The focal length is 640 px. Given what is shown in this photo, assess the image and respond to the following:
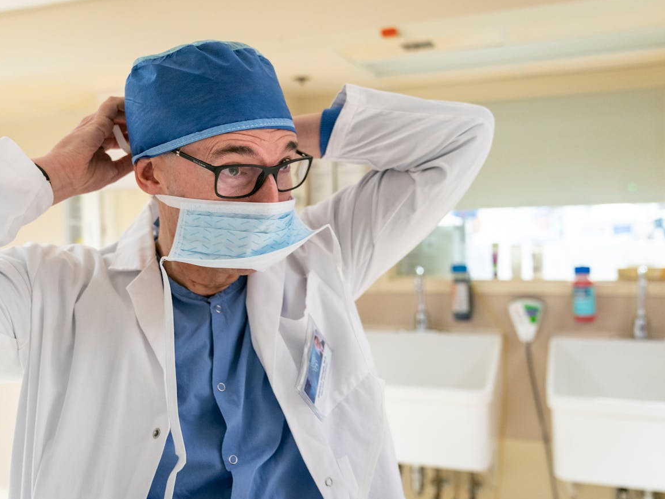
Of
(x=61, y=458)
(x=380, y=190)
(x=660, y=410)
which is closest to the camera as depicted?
(x=61, y=458)

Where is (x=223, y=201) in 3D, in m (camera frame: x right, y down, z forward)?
(-0.17, -0.07, 0.99)

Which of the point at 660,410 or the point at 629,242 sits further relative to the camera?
the point at 629,242

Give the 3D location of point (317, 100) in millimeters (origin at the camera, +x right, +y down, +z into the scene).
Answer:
(-58, -582, 2515)

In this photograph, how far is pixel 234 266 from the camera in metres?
0.97

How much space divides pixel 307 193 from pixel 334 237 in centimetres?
151

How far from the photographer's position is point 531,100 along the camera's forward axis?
2350mm

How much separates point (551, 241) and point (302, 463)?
5.22 feet

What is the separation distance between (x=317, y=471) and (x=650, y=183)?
176cm

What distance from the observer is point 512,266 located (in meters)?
2.35

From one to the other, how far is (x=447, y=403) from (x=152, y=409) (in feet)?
3.45

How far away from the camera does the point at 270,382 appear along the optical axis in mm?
1017

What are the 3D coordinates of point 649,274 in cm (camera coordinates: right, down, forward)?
(105, 8, 220)

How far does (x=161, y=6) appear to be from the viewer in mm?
1997

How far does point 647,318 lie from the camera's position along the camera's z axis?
2.15 meters

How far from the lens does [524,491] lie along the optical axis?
88.6 inches

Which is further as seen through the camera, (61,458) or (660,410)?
(660,410)

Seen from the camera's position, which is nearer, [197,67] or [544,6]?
[197,67]

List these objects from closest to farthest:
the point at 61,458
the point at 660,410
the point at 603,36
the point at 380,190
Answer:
1. the point at 61,458
2. the point at 380,190
3. the point at 660,410
4. the point at 603,36

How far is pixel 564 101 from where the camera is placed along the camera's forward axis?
91.0 inches

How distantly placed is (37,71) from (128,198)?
2.13 feet

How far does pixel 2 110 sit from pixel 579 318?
245 centimetres

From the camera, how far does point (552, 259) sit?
2.33 m
